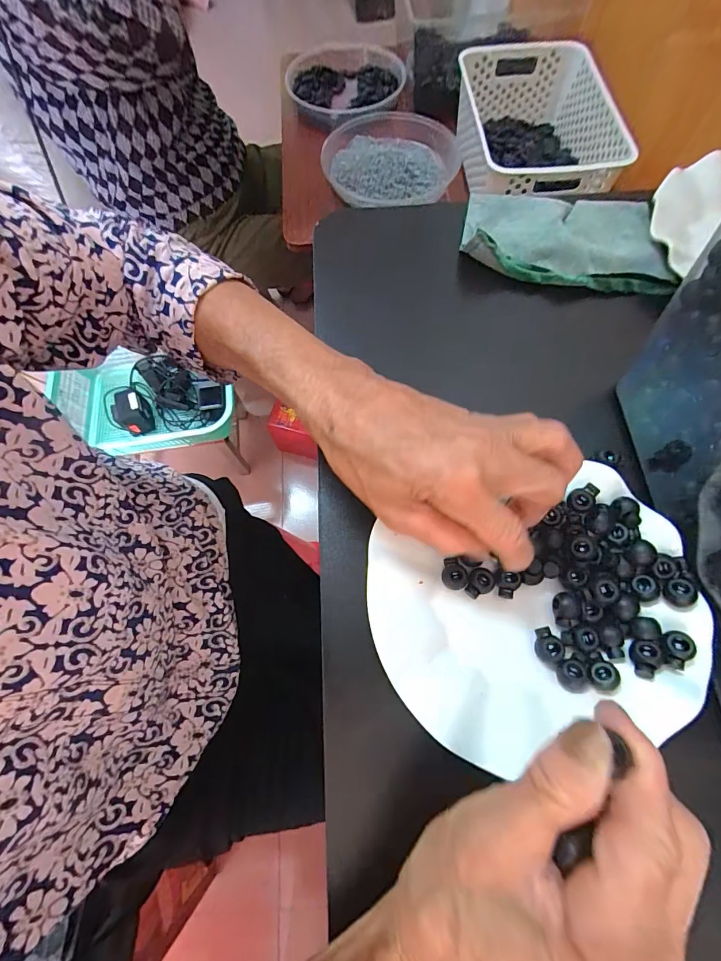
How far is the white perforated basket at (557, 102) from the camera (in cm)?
60.4
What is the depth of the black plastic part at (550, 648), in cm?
23.0
